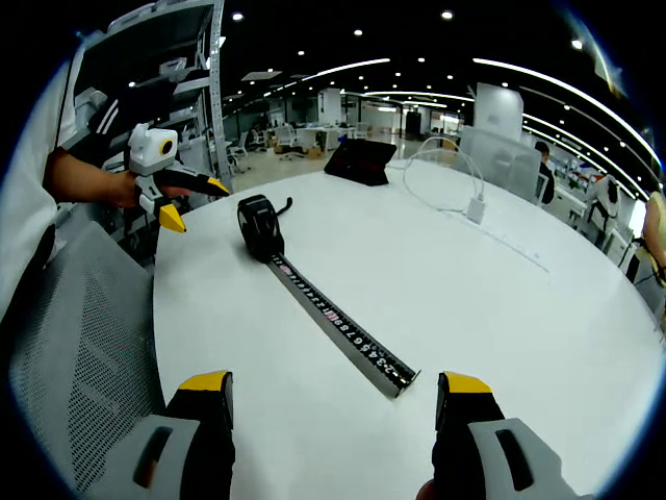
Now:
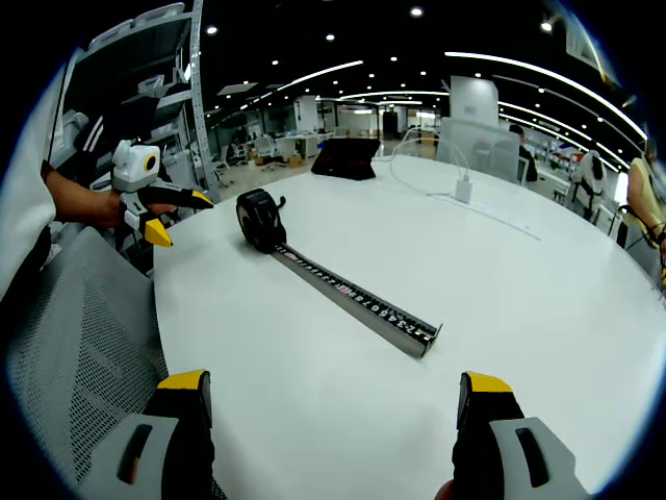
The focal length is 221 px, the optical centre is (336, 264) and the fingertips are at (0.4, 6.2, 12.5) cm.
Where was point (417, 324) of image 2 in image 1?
[397, 364]
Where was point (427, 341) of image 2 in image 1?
[403, 384]
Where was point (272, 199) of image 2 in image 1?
[272, 208]
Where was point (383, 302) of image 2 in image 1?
[367, 335]
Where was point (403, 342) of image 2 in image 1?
[379, 379]
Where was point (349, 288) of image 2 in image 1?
[336, 314]
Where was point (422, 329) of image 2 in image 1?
[400, 371]
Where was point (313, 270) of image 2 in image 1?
[305, 289]
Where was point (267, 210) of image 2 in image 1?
[266, 221]
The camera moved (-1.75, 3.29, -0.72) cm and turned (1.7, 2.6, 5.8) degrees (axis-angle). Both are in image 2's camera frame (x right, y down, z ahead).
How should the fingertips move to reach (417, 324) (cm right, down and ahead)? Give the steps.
Match in image 1: (397, 364)
Lens distortion: too large to triangulate
Depth ≈ 17.5 cm
Right of the camera ≈ 6.9 cm
Down from the camera ≈ 5.1 cm
Offset = (right, down, depth) - fingertips = (6.9, 5.1, 17.5) - (0.4, 6.2, 12.5) = (6.5, -1.1, 5.0) cm
Between the fingers? no
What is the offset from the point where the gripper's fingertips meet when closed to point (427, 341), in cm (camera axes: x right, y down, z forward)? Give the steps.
Match in image 1: (403, 384)
Lens distortion: too large to triangulate
Depth ≈ 16.0 cm
Right of the camera ≈ 7.3 cm
Down from the camera ≈ 6.2 cm
Offset = (right, down, depth) - fingertips = (7.3, 6.2, 16.0) - (0.4, 6.2, 12.5) = (6.9, 0.0, 3.5) cm
Between the fingers? no
